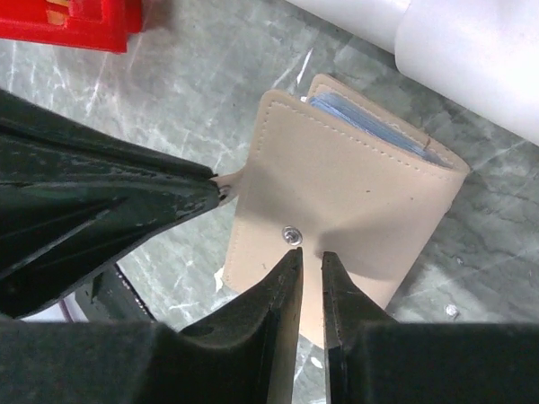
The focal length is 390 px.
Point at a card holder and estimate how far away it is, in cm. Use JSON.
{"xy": [346, 194], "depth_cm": 13.6}
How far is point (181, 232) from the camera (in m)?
0.280
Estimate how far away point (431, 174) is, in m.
0.126
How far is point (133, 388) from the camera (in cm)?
3.0
